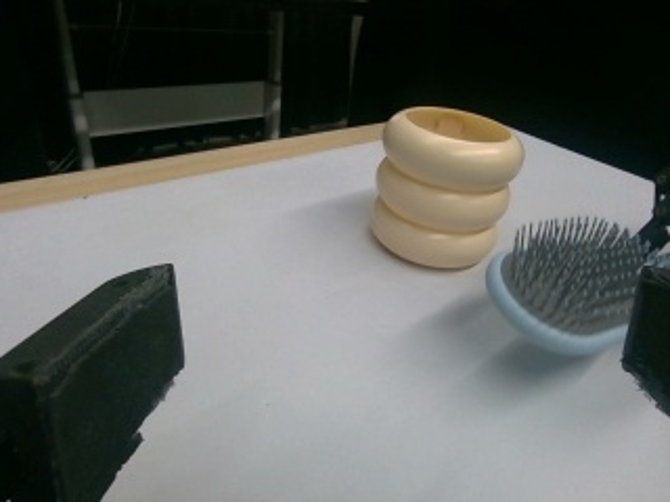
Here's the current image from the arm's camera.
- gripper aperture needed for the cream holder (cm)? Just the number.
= 9.5
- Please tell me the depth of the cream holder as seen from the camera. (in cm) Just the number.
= 29.5
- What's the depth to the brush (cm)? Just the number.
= 23.1
